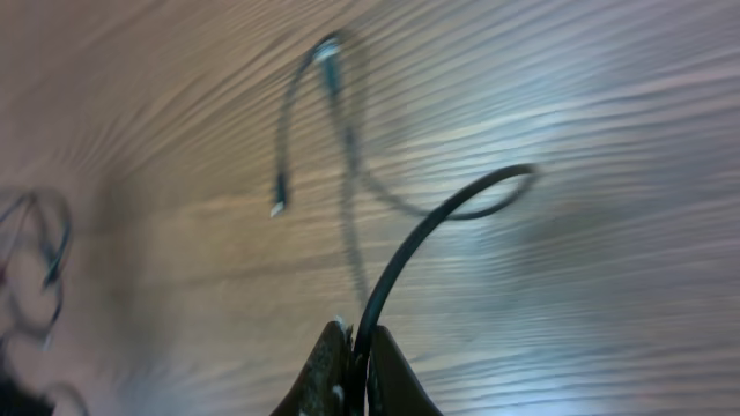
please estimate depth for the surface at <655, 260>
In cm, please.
The range from the camera to the surface at <655, 260> is 22.7 centimetres.

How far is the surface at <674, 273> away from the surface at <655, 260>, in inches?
The surface at <655, 260> lies at a distance from the surface at <674, 273> of about 0.5 inches.

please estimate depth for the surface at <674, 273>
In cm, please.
The distance between the lens and the surface at <674, 273> is 22.4 centimetres.

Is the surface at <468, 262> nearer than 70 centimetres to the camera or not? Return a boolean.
True

